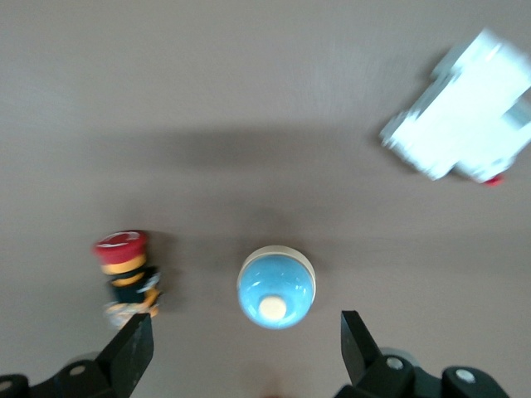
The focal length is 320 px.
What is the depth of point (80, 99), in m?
0.249
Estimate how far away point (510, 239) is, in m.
0.239
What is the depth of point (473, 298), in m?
0.255
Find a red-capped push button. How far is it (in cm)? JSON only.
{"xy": [127, 279], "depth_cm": 25.7}
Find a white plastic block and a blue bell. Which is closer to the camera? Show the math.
White plastic block: pixel (465, 133), depth ~ 19.2 cm
Blue bell: pixel (277, 286), depth ~ 23.4 cm
Comparison: 19.2 < 23.4
Answer: white plastic block
